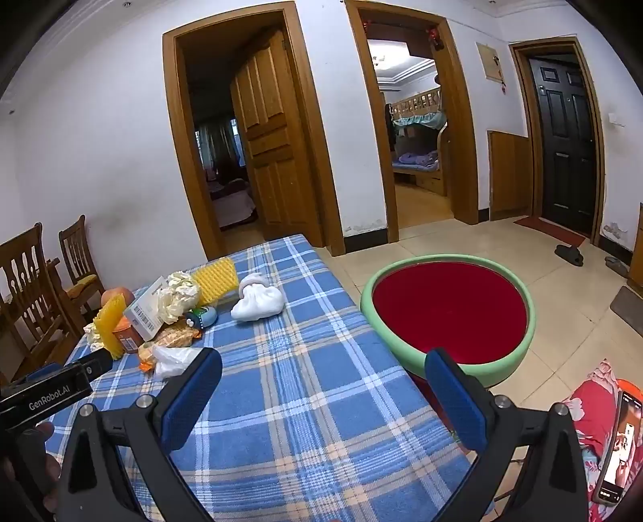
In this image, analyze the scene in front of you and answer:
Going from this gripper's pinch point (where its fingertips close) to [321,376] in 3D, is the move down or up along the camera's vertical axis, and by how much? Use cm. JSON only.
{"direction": "down", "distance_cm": 4.9}

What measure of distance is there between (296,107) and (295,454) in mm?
1928

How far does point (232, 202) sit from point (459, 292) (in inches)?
133.60

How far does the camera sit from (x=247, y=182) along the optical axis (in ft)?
12.14

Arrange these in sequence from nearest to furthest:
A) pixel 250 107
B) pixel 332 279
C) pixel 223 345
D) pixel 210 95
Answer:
pixel 223 345 < pixel 332 279 < pixel 250 107 < pixel 210 95

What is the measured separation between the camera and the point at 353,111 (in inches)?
54.18

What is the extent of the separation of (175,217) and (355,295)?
130.0 cm

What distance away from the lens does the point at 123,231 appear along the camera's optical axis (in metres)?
1.36

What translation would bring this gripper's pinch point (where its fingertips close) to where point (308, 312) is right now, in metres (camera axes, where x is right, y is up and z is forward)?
(-0.017, -0.004, 0.163)

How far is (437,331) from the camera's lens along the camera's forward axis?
445mm

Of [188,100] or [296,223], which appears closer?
[188,100]

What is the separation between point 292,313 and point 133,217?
1.75 m

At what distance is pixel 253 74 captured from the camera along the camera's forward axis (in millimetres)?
1502

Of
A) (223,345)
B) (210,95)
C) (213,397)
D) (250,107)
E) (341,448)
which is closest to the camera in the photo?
(341,448)

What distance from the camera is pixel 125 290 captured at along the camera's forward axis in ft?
1.21

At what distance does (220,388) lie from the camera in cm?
20.8

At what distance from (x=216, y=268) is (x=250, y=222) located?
3.28 meters

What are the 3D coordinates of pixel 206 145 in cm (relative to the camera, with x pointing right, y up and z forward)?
(-224.1, 259.7, 388.2)

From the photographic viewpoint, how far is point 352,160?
1.53m

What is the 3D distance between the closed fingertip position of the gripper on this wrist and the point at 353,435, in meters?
0.08

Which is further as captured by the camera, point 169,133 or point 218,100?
point 218,100

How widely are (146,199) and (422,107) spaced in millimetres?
4022

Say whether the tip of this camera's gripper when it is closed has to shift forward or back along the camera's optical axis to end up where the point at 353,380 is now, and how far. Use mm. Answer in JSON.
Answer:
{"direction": "forward", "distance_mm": 66}

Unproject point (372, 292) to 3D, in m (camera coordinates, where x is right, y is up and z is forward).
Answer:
(0.066, -0.017, 0.321)

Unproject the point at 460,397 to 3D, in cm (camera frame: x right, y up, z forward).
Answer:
(4.9, -4.2, 7.0)

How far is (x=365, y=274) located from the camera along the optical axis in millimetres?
1516
